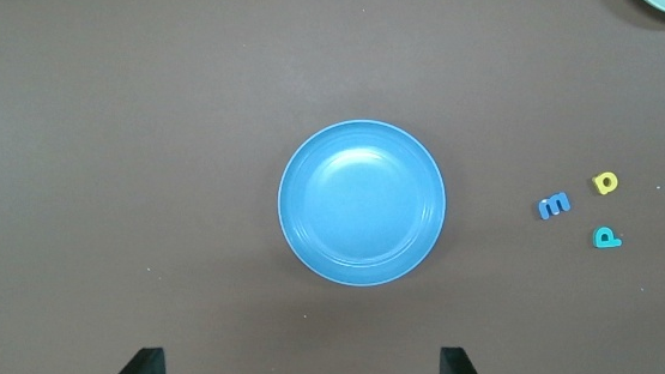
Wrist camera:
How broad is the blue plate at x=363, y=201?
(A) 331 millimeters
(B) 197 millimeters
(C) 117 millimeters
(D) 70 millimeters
B

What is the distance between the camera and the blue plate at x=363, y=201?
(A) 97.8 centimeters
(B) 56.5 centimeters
B

